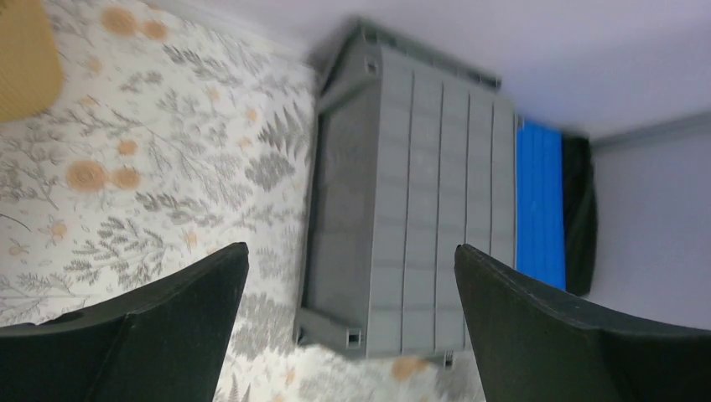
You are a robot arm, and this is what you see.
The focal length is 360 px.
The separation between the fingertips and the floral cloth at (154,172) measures 0.406 meters.
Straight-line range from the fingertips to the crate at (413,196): 0.312 meters.
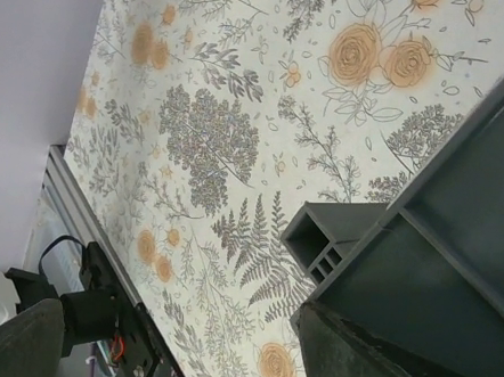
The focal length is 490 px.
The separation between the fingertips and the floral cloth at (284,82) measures 0.274 meters.
